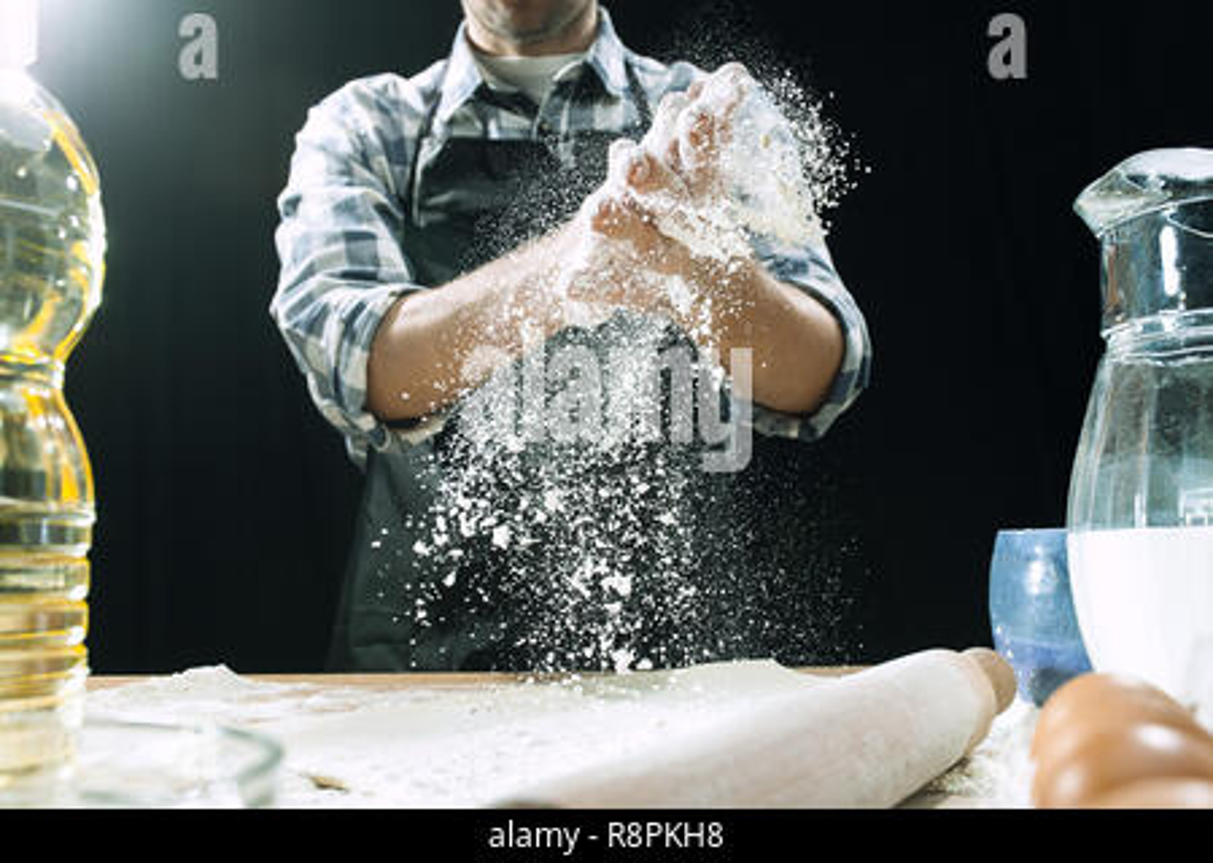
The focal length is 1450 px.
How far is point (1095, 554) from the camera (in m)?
0.86
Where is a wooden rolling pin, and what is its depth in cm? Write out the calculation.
Pixel: (812, 742)
Edges: (505, 802), (1012, 694)
Span in the image = √((1012 − 505)² + (802 − 694)²) = 518 px
True span ≈ 26.0 cm
Distance = focal length × true span / span in the image = 1450 × 26.0 / 518 = 72.8 cm
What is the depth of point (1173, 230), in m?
0.88
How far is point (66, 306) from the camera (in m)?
0.97
